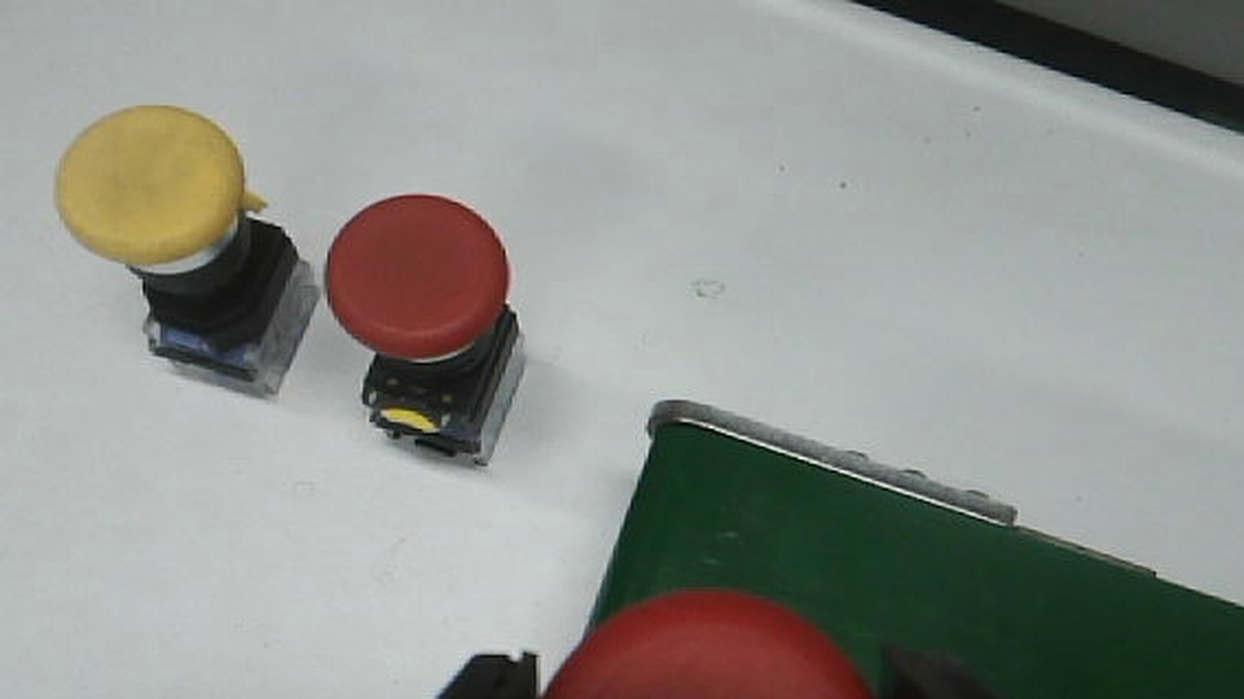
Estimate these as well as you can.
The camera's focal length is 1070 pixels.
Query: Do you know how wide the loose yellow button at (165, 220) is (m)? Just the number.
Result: 0.038
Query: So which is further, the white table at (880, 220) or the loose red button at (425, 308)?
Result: white table
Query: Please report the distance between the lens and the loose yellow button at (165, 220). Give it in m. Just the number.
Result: 0.228
